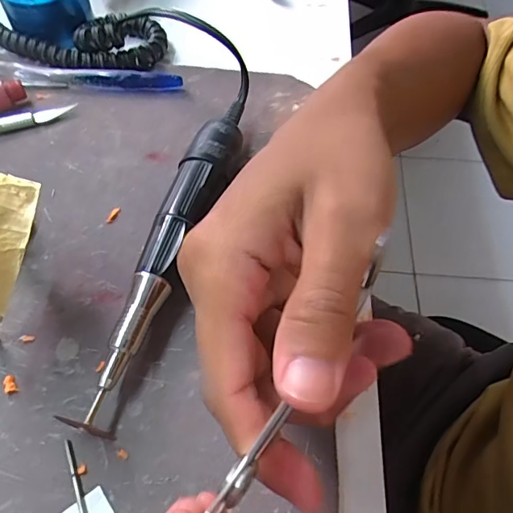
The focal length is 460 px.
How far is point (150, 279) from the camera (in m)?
0.222
